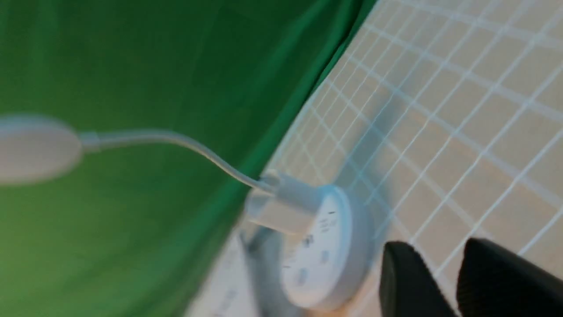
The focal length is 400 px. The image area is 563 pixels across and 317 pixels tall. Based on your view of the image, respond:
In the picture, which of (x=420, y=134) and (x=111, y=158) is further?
(x=111, y=158)

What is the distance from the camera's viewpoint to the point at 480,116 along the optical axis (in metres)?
0.33

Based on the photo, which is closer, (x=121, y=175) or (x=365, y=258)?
(x=365, y=258)

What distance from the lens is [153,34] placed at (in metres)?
0.56

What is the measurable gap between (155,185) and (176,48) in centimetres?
23.5

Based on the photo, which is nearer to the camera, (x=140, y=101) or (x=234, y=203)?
(x=140, y=101)

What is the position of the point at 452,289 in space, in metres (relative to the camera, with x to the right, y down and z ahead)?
(0.125, 0.092, 0.291)

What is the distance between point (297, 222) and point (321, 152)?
0.421ft

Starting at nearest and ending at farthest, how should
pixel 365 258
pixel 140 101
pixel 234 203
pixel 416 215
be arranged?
1. pixel 416 215
2. pixel 365 258
3. pixel 140 101
4. pixel 234 203

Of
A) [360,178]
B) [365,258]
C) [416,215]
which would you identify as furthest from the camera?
[360,178]

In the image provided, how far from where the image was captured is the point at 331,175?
19.25 inches

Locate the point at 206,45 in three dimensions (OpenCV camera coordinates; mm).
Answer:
(-108, -170, 577)

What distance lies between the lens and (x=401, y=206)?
0.37m

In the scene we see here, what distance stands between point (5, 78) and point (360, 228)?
0.52 m

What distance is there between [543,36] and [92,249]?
2.357 feet

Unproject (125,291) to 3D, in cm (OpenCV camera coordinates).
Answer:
(-30.0, 24.8, 77.1)

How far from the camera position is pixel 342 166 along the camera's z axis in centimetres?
47.6

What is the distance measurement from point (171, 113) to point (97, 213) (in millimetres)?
224

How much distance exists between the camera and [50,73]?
0.56 m

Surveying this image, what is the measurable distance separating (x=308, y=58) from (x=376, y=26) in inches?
4.41

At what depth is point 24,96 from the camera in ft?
1.86

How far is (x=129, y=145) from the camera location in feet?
2.07

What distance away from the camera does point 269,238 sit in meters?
0.57
